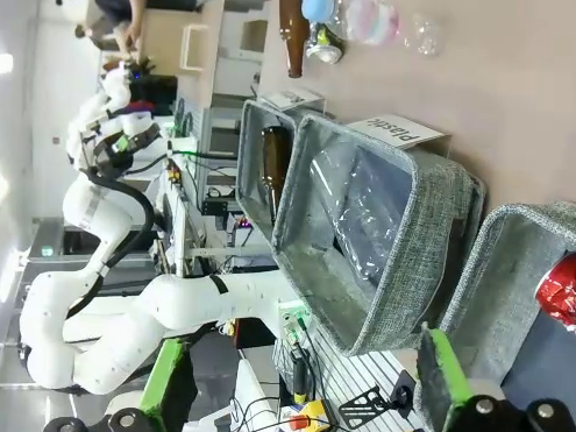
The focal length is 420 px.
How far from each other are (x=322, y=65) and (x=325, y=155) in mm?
194

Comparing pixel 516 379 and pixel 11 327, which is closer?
pixel 516 379

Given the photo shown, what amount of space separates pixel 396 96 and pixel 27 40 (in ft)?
17.144

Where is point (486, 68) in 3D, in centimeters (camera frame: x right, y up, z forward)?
(20.4, 15.4, 38.5)

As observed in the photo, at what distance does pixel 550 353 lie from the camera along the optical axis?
30.7 centimetres

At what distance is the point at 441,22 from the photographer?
442mm

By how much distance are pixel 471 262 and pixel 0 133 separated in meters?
4.583

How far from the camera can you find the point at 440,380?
0.362ft

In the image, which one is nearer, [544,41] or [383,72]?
[544,41]

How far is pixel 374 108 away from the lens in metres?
0.576

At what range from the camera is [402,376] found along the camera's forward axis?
711 millimetres

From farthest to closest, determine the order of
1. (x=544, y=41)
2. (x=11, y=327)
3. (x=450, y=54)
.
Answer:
1. (x=11, y=327)
2. (x=450, y=54)
3. (x=544, y=41)

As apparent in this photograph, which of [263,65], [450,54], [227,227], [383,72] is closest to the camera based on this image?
[450,54]

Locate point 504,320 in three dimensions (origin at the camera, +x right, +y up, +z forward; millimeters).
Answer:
(202, -96, 351)

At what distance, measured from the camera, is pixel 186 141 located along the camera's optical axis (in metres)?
2.298

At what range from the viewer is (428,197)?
36.7 centimetres

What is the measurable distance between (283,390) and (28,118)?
5.038 meters

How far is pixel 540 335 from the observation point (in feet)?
1.051

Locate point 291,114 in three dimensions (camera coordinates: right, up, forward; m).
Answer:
(0.005, 0.162, 0.665)

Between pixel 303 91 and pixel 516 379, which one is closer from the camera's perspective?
pixel 516 379

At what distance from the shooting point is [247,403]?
3.945 feet

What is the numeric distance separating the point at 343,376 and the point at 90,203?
2.384 ft

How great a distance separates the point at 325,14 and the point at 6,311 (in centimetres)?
460.7
